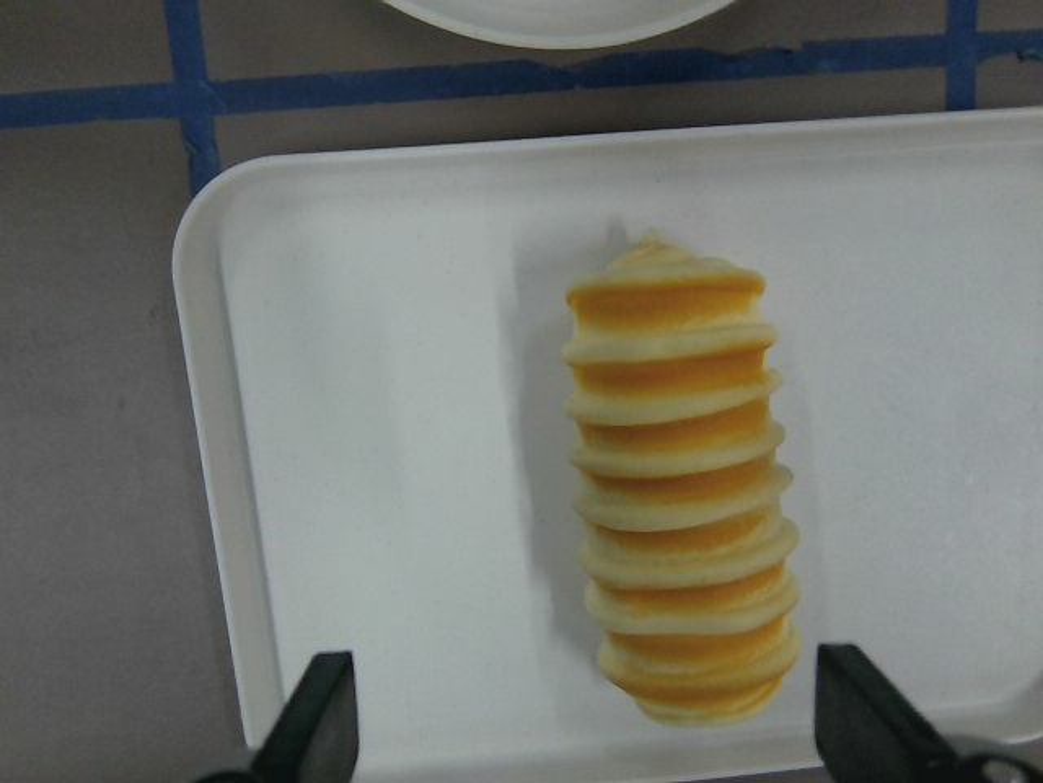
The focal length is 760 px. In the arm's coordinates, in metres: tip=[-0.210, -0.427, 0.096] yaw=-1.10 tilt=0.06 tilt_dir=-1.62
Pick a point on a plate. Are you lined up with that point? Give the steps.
Plate: pixel (375, 314)
Spot straight below the gripper: (544, 519)
Offset right in the picture: about -0.053 m
Offset up in the picture: about 0.071 m
Picture right, in the arm's axes = (cos(yaw), sin(yaw)) = (cos(-1.10), sin(-1.10)) = (0.454, -0.891)
Picture up, in the arm's axes = (-sin(yaw), cos(yaw)) = (0.891, 0.454)
Move = offset right * picture right + offset up * picture up = -0.053 * (0.454, -0.891) + 0.071 * (0.891, 0.454) = (0.039, 0.079) m
Goal = tip + move = (-0.210, -0.427) + (0.039, 0.079) = (-0.171, -0.348) m
Length of the move = sqrt(0.039^2 + 0.079^2) = 0.088 m
Lined up (within 0.02 m)? 0.088 >= 0.02, so no
